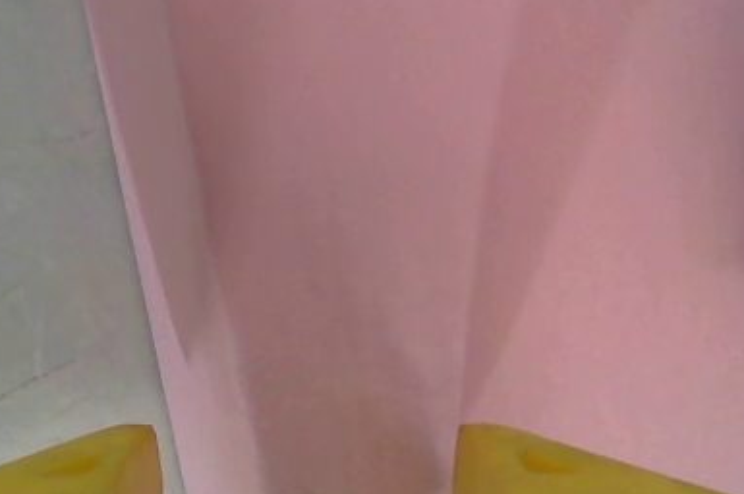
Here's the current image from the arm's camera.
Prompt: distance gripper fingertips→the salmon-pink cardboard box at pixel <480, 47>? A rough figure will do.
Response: 6 cm

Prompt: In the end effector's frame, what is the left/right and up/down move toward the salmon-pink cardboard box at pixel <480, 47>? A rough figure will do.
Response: right: 2 cm, then up: 4 cm

